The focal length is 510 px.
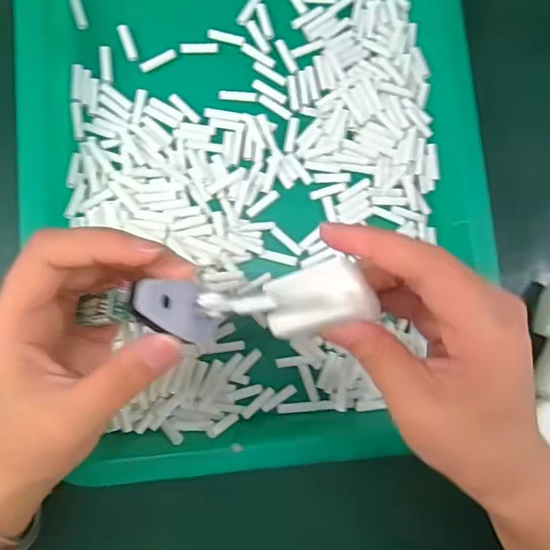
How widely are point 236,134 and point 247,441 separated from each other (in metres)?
0.18

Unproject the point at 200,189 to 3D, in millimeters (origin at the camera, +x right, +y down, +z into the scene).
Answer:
(-46, -52, 304)

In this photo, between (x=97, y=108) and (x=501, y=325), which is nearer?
(x=501, y=325)

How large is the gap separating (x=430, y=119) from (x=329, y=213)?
0.09m

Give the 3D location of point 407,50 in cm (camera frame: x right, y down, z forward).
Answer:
(8.4, -14.5, 32.8)

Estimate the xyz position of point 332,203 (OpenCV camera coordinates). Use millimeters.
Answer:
(34, -45, 316)

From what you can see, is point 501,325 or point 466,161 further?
point 466,161

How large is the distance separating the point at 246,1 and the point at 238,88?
61 mm

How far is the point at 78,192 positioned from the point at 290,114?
5.43 inches

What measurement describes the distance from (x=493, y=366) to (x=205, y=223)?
0.18 m

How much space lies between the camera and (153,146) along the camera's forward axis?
0.30m

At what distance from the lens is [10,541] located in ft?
0.73

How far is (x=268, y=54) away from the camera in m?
0.32

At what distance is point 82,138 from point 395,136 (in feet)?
0.63

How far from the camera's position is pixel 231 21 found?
0.32 metres

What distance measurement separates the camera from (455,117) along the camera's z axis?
1.028 feet

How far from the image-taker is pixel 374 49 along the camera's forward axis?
1.077 feet

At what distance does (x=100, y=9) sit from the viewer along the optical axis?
0.31 m

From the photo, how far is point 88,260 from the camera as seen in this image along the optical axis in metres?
0.17

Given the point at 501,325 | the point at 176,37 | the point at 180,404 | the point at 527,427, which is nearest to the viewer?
the point at 501,325

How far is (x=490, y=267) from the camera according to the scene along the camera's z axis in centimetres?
29.9

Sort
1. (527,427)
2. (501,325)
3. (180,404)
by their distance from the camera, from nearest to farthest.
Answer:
(501,325) → (527,427) → (180,404)
